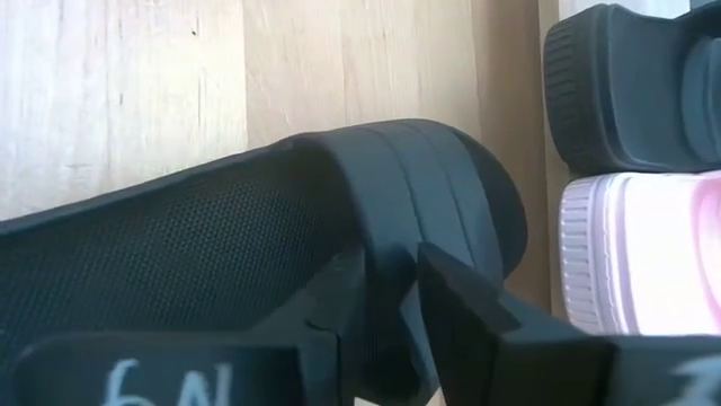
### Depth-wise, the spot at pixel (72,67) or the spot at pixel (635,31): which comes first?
The spot at pixel (72,67) is closest.

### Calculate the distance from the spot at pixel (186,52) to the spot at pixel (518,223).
About 16.9 centimeters.

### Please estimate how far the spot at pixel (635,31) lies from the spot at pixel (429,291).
They're about 17.5 centimeters apart.

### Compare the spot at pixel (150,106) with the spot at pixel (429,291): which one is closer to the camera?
That's the spot at pixel (429,291).

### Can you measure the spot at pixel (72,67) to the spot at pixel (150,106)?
Around 2.5 centimeters, point to point.

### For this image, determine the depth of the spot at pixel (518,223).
About 18.6 centimeters from the camera.

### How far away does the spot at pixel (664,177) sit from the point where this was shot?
Close to 17.7 centimeters.

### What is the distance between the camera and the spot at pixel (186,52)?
Its depth is about 13.9 centimeters.

